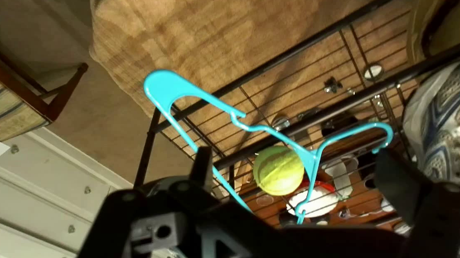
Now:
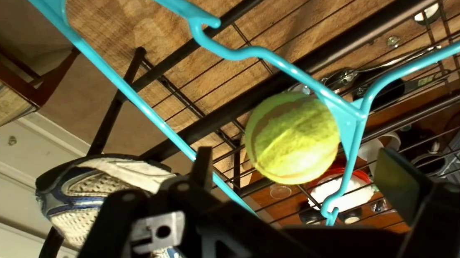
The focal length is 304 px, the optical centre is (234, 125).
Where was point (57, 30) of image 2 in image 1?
[65, 50]
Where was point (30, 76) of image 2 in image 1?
[38, 90]
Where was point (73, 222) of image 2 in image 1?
hidden
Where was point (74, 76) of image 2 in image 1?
[77, 91]
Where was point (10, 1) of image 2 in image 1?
[25, 23]
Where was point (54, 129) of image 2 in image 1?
[52, 138]
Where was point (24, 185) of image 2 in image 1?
[24, 191]
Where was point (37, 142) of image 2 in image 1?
[37, 151]
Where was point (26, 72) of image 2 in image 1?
[34, 87]
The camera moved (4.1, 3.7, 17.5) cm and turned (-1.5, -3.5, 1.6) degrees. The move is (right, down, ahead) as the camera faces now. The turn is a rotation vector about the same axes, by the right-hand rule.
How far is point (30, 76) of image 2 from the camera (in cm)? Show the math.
Match in image 1: (38, 90)
Lens distortion: small
With the camera's turn undone = (38, 90) rotated by (1.5, 3.5, -1.6) degrees = (62, 88)
Disparity in x = 62 − 30 = 32 px
Pixels from centre = 62 − 234 = -172 px
Depth = (focal length × move right − pixels from centre × move ahead) ÷ disparity = (304 × 4.1 − (-172) × 17.5) ÷ 32 = (1246.4 − (-3010)) ÷ 32 = 4256.4 ÷ 32 = 133.0 cm
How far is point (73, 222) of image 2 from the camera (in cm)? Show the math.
Match in image 1: hidden, so can't triangulate
Depth by eye ≈ 21.5 cm
